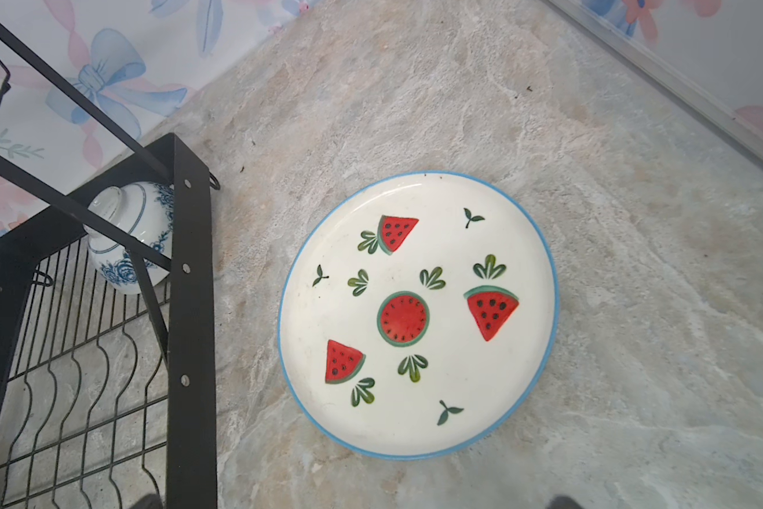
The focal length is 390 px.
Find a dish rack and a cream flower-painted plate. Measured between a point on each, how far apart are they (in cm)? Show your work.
Dish rack: at (51, 460), depth ≈ 39.3 cm
Cream flower-painted plate: at (417, 319), depth ≈ 28.5 cm
Offset in the image plane ≈ 37.7 cm
Depth offset = 39.3 − 28.5 = 10.8 cm
Straight-line distance = √(offset in the image plane² + depth offset²) = √(37.7² + 10.8²) = 39.2 cm
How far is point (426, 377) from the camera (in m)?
0.267
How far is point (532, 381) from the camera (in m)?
0.228
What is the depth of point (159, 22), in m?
0.506
